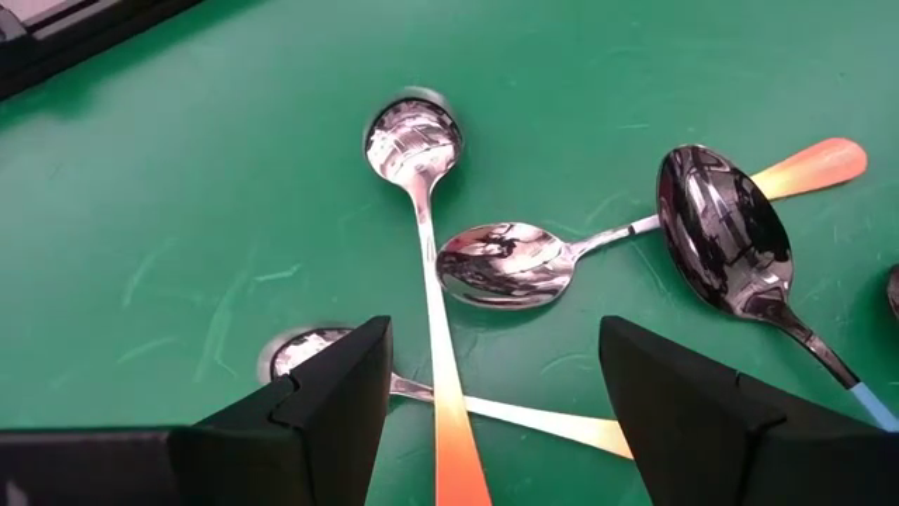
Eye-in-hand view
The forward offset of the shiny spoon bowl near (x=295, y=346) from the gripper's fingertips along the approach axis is 4.4 centimetres.
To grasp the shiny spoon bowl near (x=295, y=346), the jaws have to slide left.
